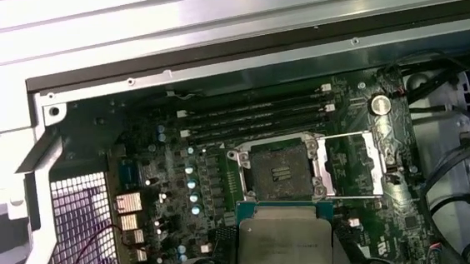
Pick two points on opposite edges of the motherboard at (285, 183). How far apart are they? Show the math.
Actual size: about 30.3 cm
Opposite edges: (115, 202), (419, 169)
Size in pixels = sqrt((419 - 115)^2 + (202 - 169)^2) = 306 px
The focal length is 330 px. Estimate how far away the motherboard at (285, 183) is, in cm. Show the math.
Depth = focal length * actual size / size in pixels = 330 * 30.3 / 306 = 32.7 cm
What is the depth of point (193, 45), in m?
0.374
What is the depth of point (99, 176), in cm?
29.9
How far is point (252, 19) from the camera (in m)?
0.374
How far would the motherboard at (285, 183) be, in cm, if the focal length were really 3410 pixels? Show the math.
Depth = focal length * actual size / size in pixels = 3410 * 30.3 / 306 = 337.7 cm
